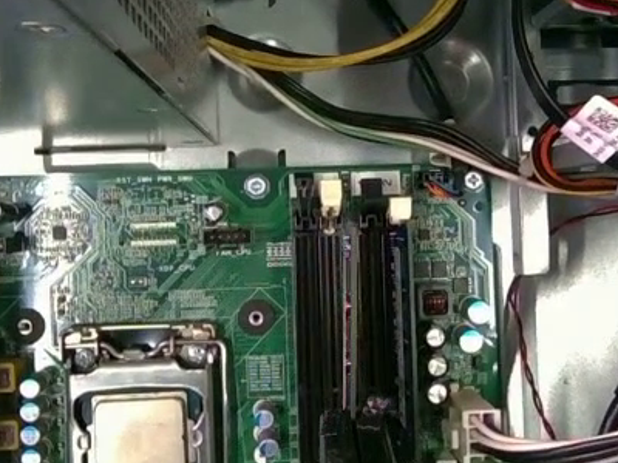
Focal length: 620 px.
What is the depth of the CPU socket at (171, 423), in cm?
19.4
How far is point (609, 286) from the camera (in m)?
0.22
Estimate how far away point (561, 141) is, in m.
0.18
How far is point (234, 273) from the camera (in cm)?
20.3
